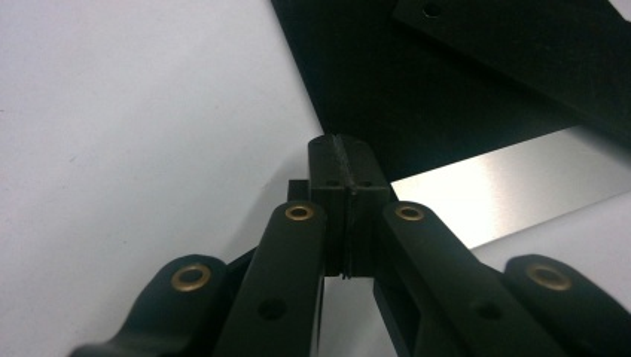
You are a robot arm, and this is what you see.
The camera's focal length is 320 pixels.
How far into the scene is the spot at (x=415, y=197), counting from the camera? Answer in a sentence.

The spot at (x=415, y=197) appears at a camera distance of 0.111 metres.

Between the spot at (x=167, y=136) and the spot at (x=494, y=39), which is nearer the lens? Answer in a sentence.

Checking the spot at (x=494, y=39) against the spot at (x=167, y=136), the one with less depth is the spot at (x=167, y=136).

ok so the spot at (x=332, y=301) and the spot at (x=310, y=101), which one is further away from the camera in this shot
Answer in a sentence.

Comparing the spot at (x=310, y=101) and the spot at (x=332, y=301), the more distant object is the spot at (x=310, y=101).

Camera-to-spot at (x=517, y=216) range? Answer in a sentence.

The distance from the camera to the spot at (x=517, y=216) is 0.115 metres.

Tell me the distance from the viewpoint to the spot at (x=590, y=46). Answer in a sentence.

The z-distance from the camera to the spot at (x=590, y=46) is 0.141 metres.

